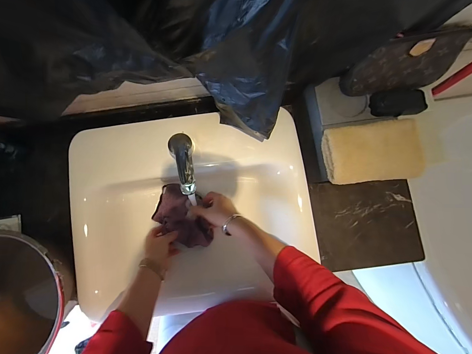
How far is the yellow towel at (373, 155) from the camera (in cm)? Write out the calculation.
Opposite edges: (323, 158), (422, 145)
Real span: about 20.8 cm
Span in the image = sqrt((422 - 323)^2 + (158 - 145)^2) = 100 px
Focal length: about 240 px
Distance = focal length * real span / span in the image = 240 * 20.8 / 100 = 49.9 cm
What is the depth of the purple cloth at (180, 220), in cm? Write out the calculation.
Opposite edges: (163, 186), (209, 245)
Real span: about 19.5 cm
Span in the image = sqrt((209 - 163)^2 + (245 - 186)^2) = 75 px
Distance = focal length * real span / span in the image = 240 * 19.5 / 75 = 62.4 cm
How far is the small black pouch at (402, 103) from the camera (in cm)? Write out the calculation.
Opposite edges: (368, 107), (426, 99)
Real span: about 12.9 cm
Span in the image = sqrt((426 - 368)^2 + (107 - 99)^2) = 59 px
Distance = focal length * real span / span in the image = 240 * 12.9 / 59 = 52.5 cm
